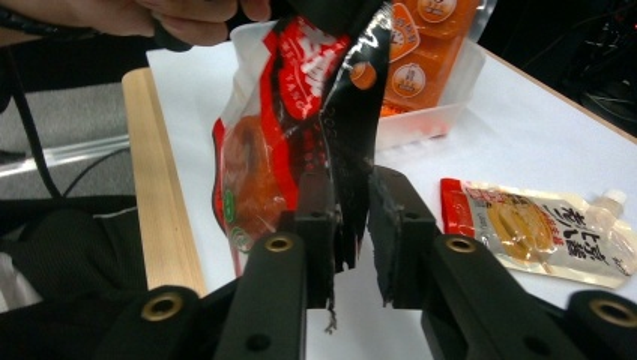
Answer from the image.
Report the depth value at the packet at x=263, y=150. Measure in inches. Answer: The depth is 5 inches.
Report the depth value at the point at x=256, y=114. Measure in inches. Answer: The depth is 5 inches.
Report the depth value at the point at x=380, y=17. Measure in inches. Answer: The depth is 5 inches.
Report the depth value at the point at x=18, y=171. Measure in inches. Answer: The depth is 45 inches.
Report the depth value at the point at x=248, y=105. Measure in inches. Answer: The depth is 5 inches.
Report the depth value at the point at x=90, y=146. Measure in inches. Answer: The depth is 49 inches.
